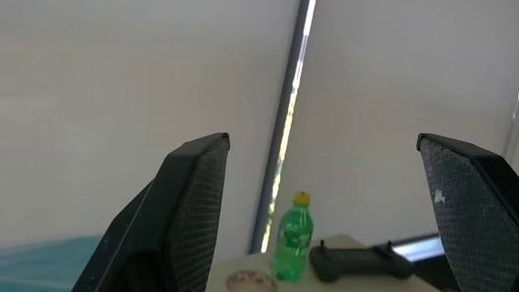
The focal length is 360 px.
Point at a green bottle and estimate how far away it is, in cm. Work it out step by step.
Location: (293, 236)
Edges: (285, 280), (303, 192)
Size in the image = √((303 − 285)² + (280 − 192)²) = 90 px
Real size ≈ 16.0 cm
Distance from the camera = focal length × real size / size in the image = 360 × 16.0 / 90 = 64.0 cm
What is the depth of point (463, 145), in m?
0.088
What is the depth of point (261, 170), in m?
0.958
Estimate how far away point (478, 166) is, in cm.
7.5
